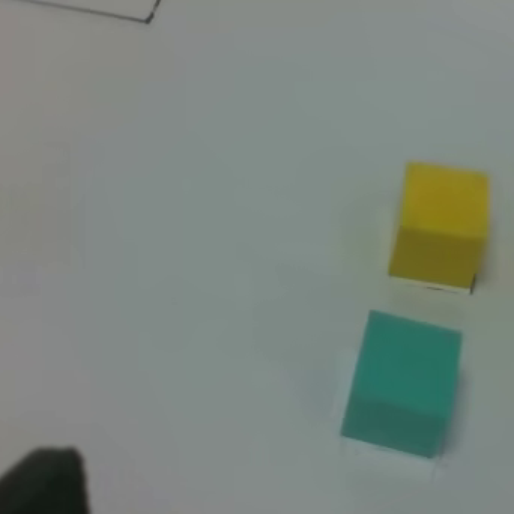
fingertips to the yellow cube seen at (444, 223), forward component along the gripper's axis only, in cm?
around 28 centimetres

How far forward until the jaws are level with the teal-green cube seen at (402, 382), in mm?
around 212 millimetres

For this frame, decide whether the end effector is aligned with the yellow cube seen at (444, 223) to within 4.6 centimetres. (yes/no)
no

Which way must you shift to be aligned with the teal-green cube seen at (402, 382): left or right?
right

